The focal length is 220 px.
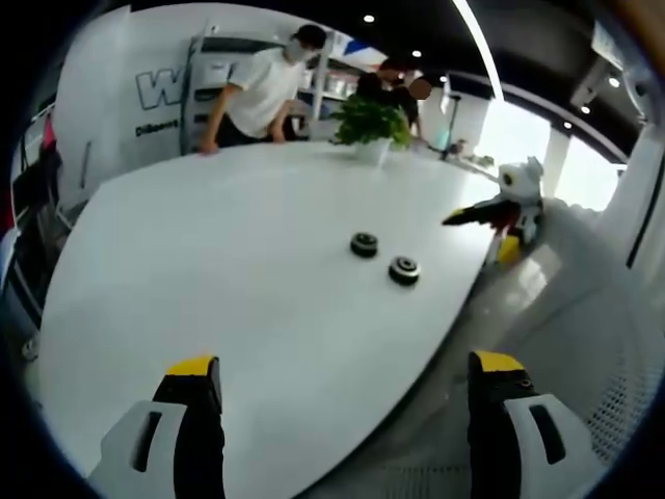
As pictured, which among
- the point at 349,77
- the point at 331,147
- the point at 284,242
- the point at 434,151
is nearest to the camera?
the point at 284,242

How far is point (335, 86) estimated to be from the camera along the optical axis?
7.086 feet

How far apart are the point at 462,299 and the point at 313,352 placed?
21.3 cm

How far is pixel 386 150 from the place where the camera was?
882 millimetres

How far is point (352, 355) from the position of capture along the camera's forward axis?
0.187 meters

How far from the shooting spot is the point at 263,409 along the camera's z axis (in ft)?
0.435

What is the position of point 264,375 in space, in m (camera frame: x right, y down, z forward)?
(-0.063, 0.100, 0.157)

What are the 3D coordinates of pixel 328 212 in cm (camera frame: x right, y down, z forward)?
(-2.1, -8.2, 42.1)

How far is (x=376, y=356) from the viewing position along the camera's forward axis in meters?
0.189

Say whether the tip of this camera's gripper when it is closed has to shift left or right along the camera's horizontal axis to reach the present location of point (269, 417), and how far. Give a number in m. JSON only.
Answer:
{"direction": "left", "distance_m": 0.057}

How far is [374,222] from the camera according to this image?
0.413m

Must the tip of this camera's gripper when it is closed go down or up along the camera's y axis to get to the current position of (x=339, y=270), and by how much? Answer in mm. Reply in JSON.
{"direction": "up", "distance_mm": 39}

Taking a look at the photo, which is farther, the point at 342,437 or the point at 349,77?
the point at 349,77

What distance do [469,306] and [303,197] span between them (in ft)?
1.269

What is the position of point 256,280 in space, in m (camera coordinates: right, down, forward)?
(-0.099, 0.029, 0.247)

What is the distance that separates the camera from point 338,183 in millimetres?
592

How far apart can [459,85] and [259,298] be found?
5.828 m

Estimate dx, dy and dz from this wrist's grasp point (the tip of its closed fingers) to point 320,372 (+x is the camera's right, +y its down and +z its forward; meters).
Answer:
(-0.020, 0.041, 0.053)

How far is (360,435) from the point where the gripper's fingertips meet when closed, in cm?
7.9

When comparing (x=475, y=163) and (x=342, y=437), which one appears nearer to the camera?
(x=342, y=437)

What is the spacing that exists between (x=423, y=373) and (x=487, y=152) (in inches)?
205.68

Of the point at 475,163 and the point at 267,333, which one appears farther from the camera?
the point at 475,163

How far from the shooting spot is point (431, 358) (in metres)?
0.192

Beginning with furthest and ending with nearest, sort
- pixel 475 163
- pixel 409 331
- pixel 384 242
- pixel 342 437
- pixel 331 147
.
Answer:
pixel 475 163, pixel 331 147, pixel 384 242, pixel 409 331, pixel 342 437

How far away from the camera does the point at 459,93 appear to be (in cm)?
351.0

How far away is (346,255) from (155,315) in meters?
0.263

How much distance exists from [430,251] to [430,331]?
0.177 m
